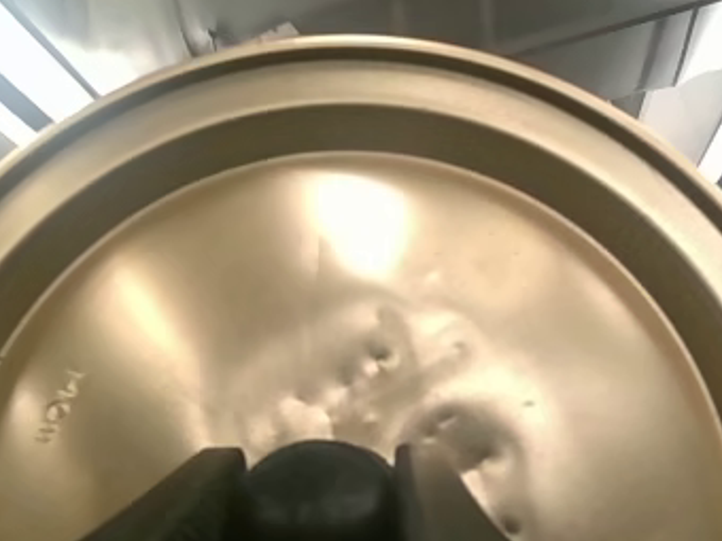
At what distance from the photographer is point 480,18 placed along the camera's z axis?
2218 mm

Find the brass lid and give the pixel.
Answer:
(364, 255)

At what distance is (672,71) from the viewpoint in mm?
2678

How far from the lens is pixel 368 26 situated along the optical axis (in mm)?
2189

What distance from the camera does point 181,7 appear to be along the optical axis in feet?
7.058

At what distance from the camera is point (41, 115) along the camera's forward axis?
194.0 cm

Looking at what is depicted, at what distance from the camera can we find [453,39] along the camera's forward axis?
7.473 feet
